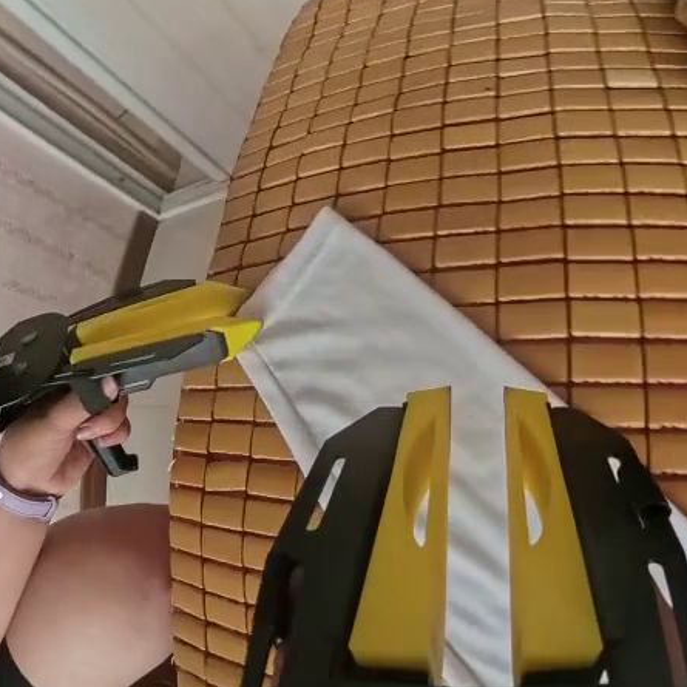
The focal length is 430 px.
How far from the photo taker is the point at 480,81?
280 mm

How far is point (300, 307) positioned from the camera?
0.277m

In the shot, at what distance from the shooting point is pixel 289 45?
0.421 m

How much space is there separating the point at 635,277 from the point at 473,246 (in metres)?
0.092

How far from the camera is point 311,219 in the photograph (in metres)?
0.302

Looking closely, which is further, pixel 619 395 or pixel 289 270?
pixel 289 270

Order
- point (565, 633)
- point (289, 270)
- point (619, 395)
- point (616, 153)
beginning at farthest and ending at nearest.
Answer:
point (289, 270)
point (616, 153)
point (619, 395)
point (565, 633)

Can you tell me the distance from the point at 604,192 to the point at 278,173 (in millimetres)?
239

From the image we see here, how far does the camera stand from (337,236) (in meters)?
0.283

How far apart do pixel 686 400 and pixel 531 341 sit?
0.083 meters

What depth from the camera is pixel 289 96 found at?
0.377 meters

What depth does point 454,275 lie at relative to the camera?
0.770 ft

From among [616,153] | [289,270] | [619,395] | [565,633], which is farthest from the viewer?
[289,270]

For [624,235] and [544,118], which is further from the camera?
[544,118]

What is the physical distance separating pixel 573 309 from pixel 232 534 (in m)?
0.235

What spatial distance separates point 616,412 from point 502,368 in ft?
0.200

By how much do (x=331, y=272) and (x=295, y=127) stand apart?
16.2 cm

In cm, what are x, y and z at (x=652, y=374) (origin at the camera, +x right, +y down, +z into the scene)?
(14.4, 1.2, 16.8)

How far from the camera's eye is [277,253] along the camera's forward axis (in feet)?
1.003

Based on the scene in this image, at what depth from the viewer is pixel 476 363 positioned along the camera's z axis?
0.212m

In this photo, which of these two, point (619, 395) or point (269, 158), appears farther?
point (269, 158)

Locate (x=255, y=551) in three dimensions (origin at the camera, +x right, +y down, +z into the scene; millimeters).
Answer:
(-57, 118, 239)

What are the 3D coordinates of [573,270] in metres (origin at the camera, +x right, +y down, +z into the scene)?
(0.118, -0.041, 0.204)
